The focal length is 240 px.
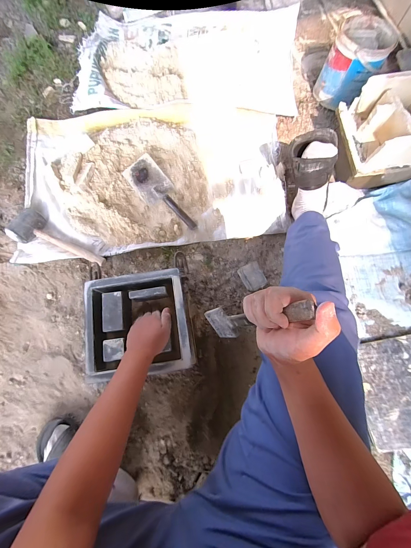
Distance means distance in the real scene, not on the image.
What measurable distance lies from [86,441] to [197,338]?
15.09 inches

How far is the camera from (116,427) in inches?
14.00

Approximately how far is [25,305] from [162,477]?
0.599 m

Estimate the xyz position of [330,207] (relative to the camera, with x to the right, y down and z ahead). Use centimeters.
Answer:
(38.7, -20.7, 74.0)

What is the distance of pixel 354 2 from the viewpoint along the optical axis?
105.1cm

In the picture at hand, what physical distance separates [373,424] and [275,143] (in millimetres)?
879

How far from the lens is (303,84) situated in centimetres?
91.5

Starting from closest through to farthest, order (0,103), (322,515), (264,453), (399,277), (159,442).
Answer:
(322,515) < (264,453) < (159,442) < (399,277) < (0,103)

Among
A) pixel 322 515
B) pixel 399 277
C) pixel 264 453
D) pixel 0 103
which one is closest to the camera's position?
pixel 322 515

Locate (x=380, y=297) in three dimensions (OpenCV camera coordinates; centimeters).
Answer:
(50.9, 6.9, 69.6)

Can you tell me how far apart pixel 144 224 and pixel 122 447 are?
58.5 cm

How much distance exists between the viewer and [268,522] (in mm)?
341

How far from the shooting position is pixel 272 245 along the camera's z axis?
30.30 inches

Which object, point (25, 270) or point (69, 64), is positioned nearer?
point (25, 270)

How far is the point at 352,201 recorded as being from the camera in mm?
738

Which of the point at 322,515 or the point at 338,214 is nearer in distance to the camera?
the point at 322,515

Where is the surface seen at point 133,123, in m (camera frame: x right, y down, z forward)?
(-0.251, -0.527, 0.840)

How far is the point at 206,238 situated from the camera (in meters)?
0.764

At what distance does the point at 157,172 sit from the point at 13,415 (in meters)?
0.807

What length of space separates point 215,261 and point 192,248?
0.271 ft

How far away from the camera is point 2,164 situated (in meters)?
0.816

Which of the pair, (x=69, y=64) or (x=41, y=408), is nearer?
(x=41, y=408)

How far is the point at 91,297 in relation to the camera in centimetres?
59.5
